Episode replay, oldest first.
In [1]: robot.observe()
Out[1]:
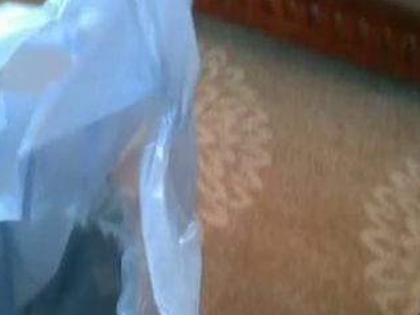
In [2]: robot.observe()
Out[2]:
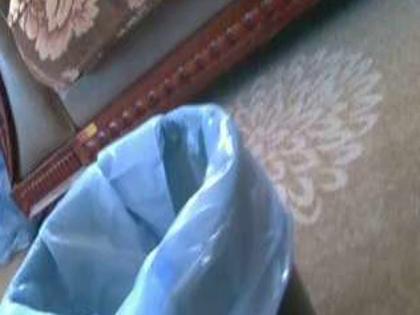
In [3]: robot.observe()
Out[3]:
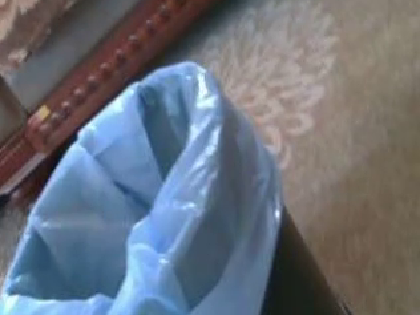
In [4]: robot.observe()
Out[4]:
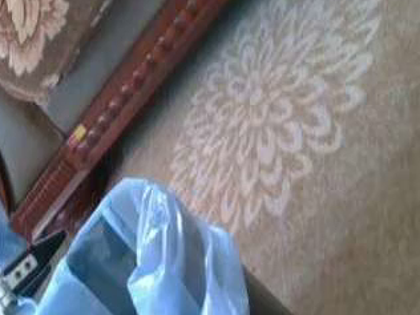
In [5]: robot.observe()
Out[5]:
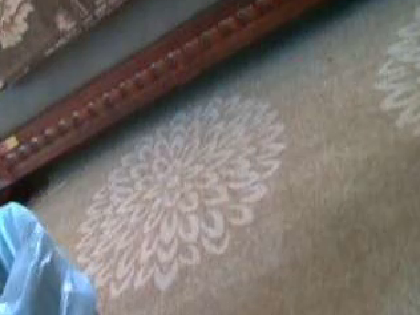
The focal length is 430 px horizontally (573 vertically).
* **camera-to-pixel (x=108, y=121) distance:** 98.4 cm
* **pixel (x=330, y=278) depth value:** 55.7 cm
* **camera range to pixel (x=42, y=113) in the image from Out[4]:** 96.6 cm
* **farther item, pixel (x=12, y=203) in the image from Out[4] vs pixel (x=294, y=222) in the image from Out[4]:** pixel (x=12, y=203) in the image from Out[4]
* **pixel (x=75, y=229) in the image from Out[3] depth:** 38.1 cm
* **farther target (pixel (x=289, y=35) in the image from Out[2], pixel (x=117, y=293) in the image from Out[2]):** pixel (x=289, y=35) in the image from Out[2]
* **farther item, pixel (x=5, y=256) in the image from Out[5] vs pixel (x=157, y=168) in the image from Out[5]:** pixel (x=157, y=168) in the image from Out[5]
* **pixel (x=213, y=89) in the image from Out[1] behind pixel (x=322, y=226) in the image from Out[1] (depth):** 14.4 cm
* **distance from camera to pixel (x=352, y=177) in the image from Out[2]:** 64.2 cm
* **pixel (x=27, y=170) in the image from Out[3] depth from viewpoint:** 103.0 cm
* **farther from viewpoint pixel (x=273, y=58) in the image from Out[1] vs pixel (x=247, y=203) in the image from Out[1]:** pixel (x=273, y=58) in the image from Out[1]
